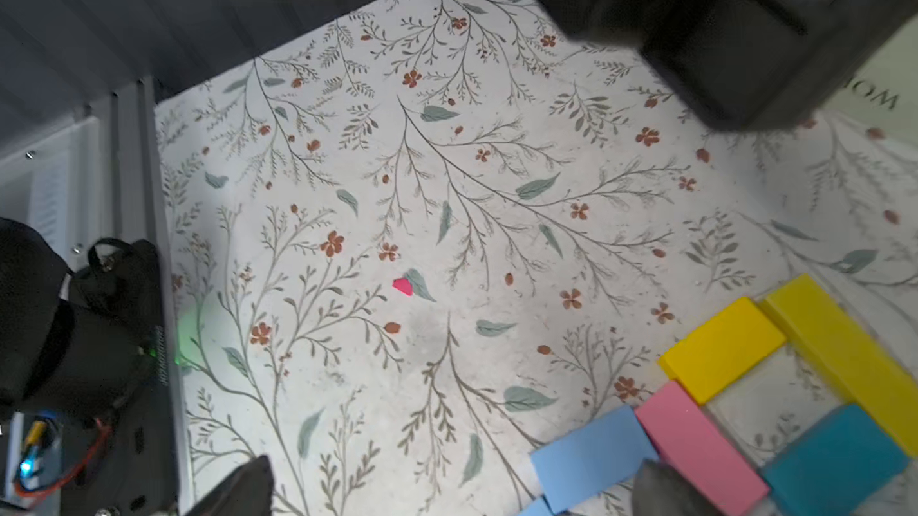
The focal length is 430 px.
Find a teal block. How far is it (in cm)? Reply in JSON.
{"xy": [830, 467], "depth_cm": 20.8}
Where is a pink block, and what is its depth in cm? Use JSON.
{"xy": [696, 449], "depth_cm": 22.0}
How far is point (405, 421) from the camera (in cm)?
26.5
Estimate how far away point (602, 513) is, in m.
0.228
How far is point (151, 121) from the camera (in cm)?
44.0
